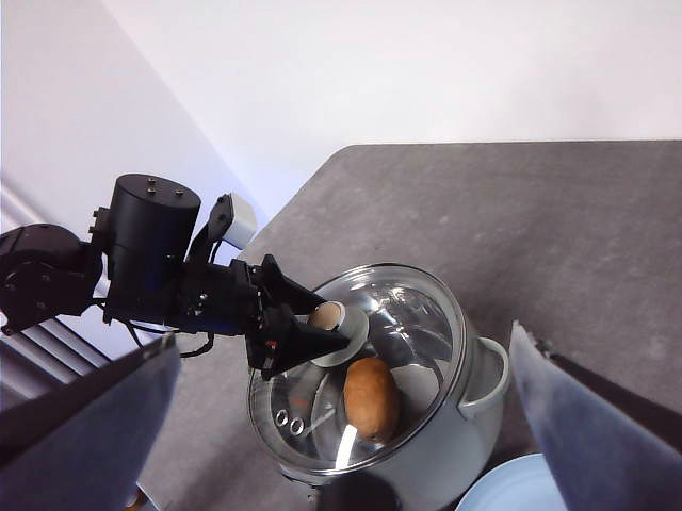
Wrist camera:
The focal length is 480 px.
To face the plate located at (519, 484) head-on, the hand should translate 16 centimeters right and 29 centimeters down.
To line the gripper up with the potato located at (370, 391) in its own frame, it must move 23 centimeters down.
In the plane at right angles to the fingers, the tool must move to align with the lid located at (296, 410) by 6 centimeters left and 28 centimeters down.
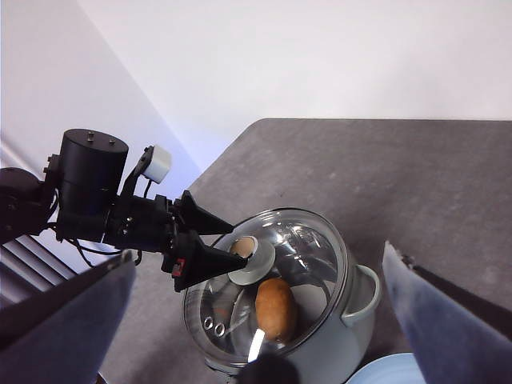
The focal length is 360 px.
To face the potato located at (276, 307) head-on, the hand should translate 2 centimeters right and 24 centimeters down.
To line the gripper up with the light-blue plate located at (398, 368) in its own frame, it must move 29 centimeters down.
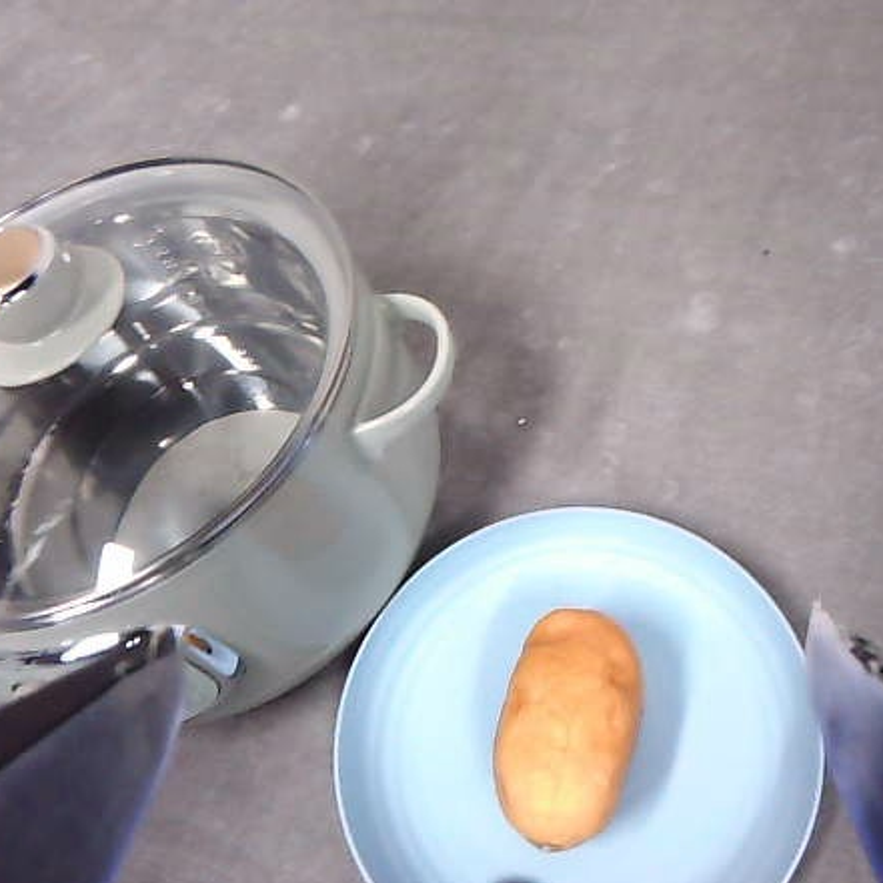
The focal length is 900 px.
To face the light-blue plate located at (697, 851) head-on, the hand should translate 8 centimeters right and 19 centimeters down.
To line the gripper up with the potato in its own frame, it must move 13 centimeters down.
